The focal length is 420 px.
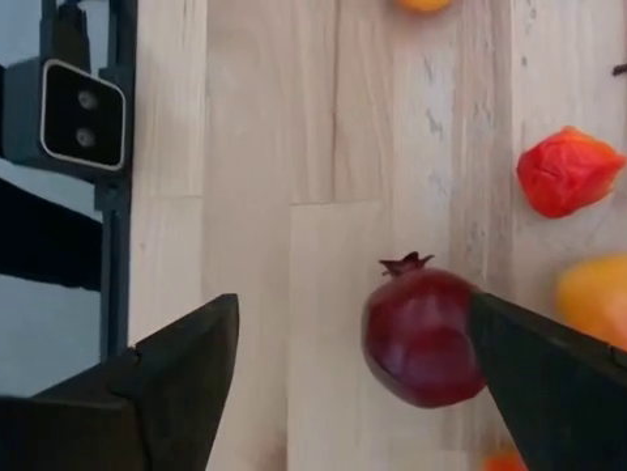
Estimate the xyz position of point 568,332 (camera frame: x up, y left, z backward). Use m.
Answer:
(-0.019, -0.049, -0.080)

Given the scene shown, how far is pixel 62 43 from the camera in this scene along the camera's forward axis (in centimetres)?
19.6

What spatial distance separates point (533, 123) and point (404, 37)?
2.54 inches

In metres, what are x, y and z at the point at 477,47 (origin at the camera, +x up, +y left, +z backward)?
(0.076, -0.066, -0.171)

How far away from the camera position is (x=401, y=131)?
179mm

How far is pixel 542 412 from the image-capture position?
0.254ft

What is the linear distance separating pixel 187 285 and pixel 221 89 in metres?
0.10

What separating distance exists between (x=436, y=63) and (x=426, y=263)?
0.08m

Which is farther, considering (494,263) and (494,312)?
(494,263)

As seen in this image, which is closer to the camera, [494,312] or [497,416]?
[494,312]

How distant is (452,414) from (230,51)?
19.3 cm

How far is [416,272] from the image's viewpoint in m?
0.15

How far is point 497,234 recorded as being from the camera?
166 mm

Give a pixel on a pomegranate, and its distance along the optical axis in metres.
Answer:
(422, 332), 0.133 metres

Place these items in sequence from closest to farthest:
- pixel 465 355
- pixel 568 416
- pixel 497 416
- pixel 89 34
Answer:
pixel 568 416, pixel 465 355, pixel 497 416, pixel 89 34

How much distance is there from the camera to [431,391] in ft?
0.44

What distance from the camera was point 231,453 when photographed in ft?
0.65

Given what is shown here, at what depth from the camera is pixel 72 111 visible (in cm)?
19.0
